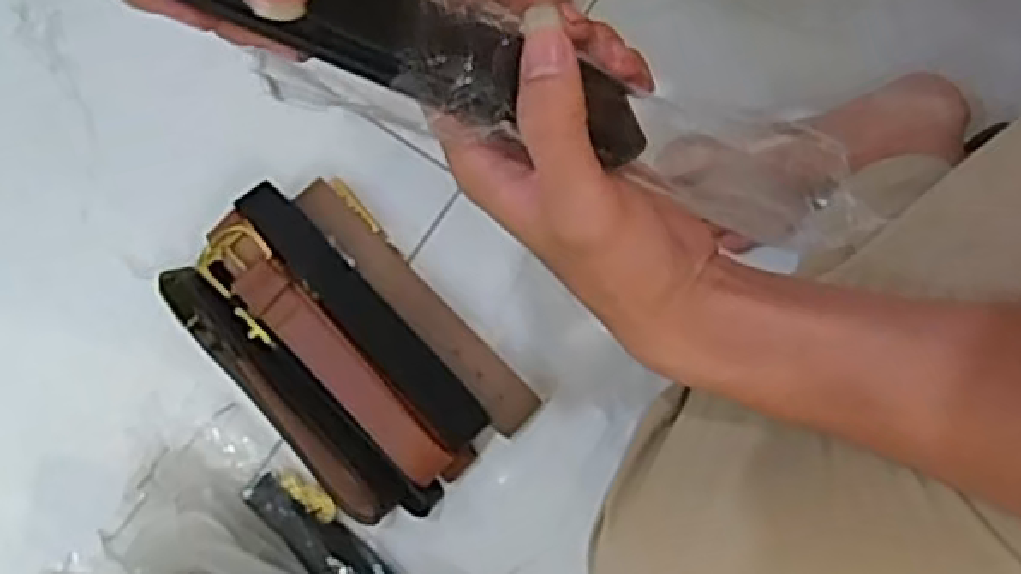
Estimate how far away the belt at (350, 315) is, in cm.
73.6
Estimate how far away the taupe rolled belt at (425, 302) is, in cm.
76.2
